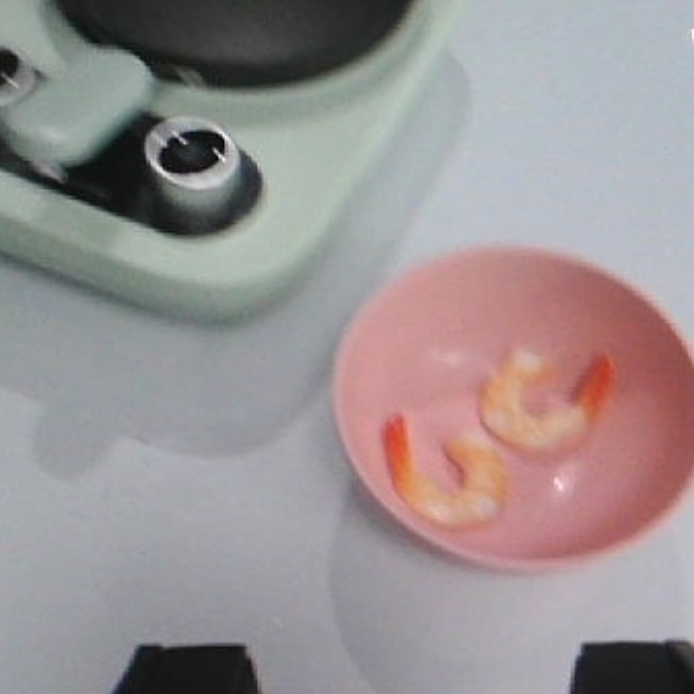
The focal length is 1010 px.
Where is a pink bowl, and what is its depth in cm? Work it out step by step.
Location: (670, 400)
Endpoints: (468, 249), (572, 562)
Apparent size = sqrt((572 - 468)^2 + (562 - 249)^2) = 330 px
Physical size ≈ 12.3 cm
Distance = focal length * physical size / apparent size = 1010 * 12.3 / 330 = 37.6 cm
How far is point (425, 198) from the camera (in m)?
0.467
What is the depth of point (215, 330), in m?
0.423
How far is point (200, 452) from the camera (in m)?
0.398
